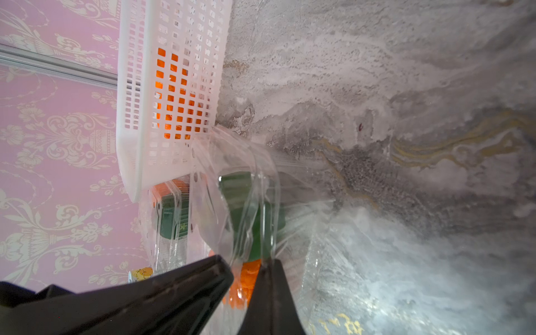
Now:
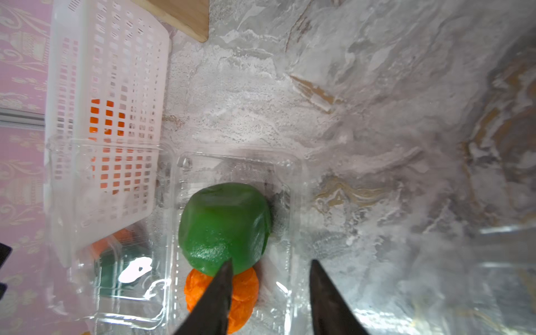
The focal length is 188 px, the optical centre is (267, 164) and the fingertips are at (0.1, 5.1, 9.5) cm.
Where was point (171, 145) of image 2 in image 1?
[232, 93]
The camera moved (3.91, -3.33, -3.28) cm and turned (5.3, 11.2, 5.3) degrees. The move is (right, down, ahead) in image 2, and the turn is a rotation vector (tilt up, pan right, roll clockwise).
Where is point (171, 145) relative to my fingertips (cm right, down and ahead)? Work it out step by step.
In image 1: (232, 93)
Lens distortion: small, but non-square pixels can throw off triangulation
Depth ≈ 28.9 cm
Right of the camera = (x − centre x) × depth / focal length = (171 − 267) × 28.9 / 188 = -14.8 cm
Down from the camera = (y − centre y) × depth / focal length = (145 − 164) × 28.9 / 188 = -2.9 cm
Offset = (right, down, depth) − fingertips = (-14.8, -2.9, 28.9) − (0.1, 5.1, 9.5) = (-14.9, -8.0, 19.4) cm
Between the fingers? no
